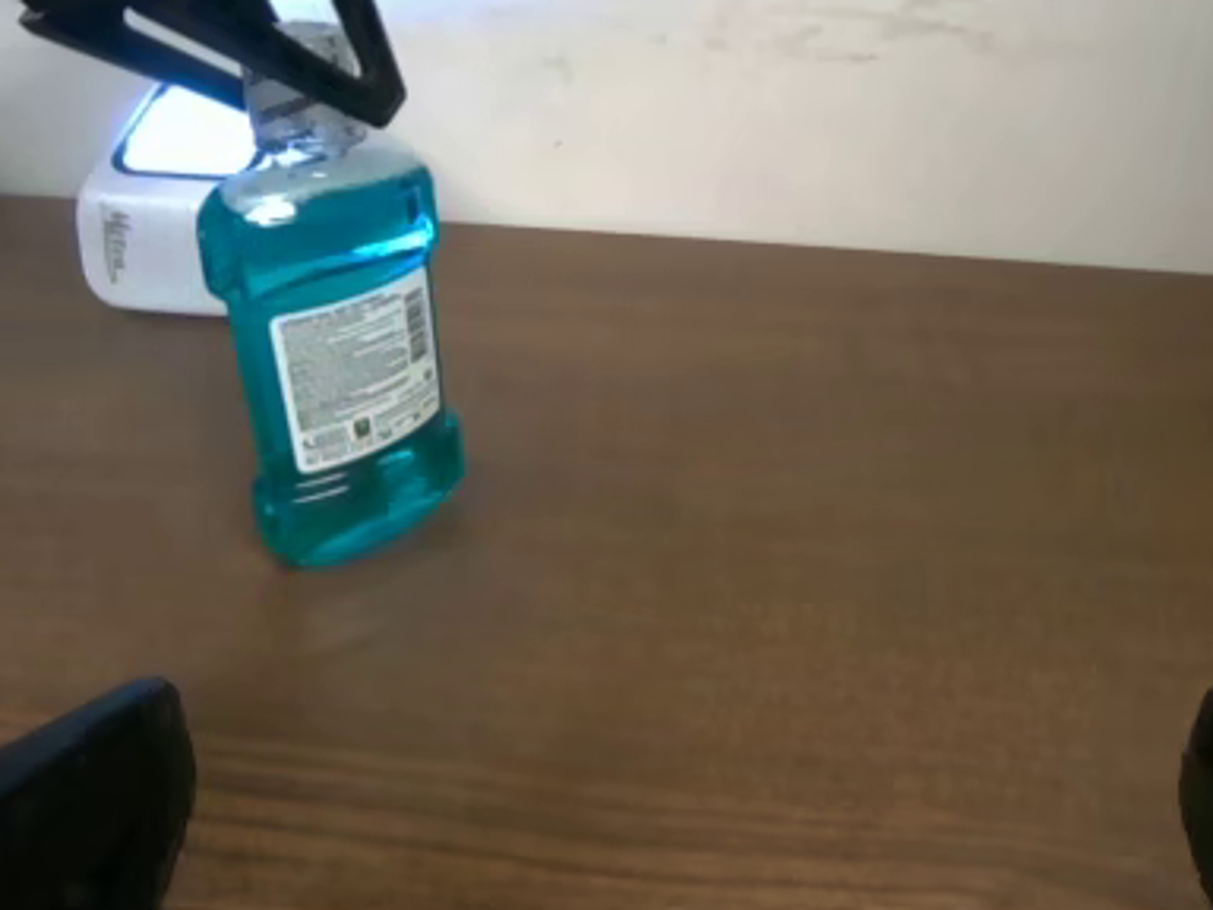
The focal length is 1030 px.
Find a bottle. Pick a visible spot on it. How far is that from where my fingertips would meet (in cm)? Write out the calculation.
Where the fingertips would meet: pixel (680, 736), depth ≈ 9.5 cm
Bottle: pixel (323, 219), depth ≈ 30.3 cm
Ahead = object depth − fingertip depth = 30.3 − 9.5 = 20.8 cm
Right of the fingertips ≈ -10.6 cm
Down from the fingertips ≈ -7.6 cm
Straight-line distance = √(ahead² + right² + down²) = √(20.8² + (-10.6)² + (-7.6)²) = 24.6 cm
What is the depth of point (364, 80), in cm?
29.7
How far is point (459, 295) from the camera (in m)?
0.549
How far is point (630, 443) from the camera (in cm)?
43.6
